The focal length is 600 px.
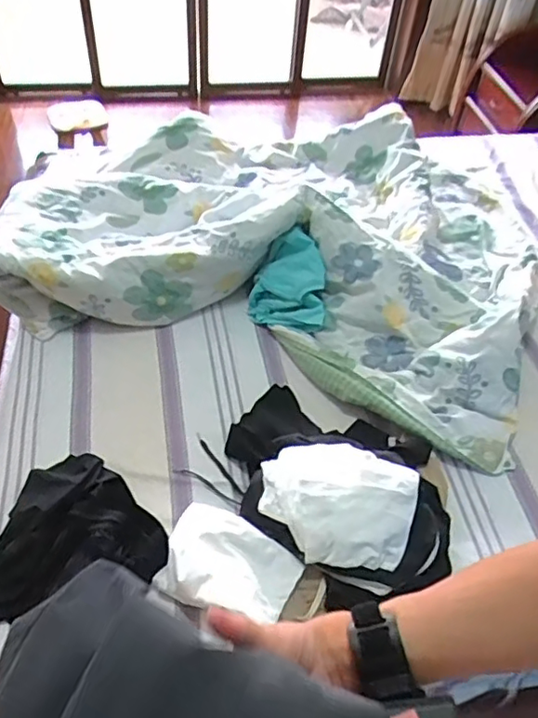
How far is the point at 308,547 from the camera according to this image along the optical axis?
1.003 meters

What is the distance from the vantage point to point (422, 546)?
3.605 ft

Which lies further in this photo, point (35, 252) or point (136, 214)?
point (136, 214)

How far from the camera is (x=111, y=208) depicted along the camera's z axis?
158.1 cm

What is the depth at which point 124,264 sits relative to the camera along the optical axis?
4.549 feet

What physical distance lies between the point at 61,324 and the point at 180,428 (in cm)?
44.6

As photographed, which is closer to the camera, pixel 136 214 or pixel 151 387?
pixel 151 387

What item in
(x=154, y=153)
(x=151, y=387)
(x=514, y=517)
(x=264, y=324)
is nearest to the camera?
(x=514, y=517)

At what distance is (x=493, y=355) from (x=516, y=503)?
0.317 m

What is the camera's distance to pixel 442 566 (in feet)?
3.616

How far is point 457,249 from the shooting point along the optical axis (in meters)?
1.691

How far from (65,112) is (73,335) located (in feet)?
5.348

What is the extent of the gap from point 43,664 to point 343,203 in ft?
5.495

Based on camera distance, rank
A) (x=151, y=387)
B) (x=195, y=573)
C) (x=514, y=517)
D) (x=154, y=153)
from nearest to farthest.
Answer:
(x=195, y=573) < (x=514, y=517) < (x=151, y=387) < (x=154, y=153)

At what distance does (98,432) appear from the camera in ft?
4.077

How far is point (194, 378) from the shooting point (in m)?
1.381

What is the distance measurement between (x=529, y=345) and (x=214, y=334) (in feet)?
2.502

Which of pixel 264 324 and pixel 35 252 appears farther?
pixel 264 324

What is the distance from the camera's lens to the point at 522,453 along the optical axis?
1292 mm

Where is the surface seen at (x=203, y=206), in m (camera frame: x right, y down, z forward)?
(-0.188, -0.430, 1.701)

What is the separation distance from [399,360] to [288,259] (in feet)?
1.194

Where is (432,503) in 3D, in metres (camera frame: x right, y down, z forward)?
(0.315, 0.279, 1.162)

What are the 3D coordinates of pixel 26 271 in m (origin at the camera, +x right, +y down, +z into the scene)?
(-0.549, -0.199, 1.337)
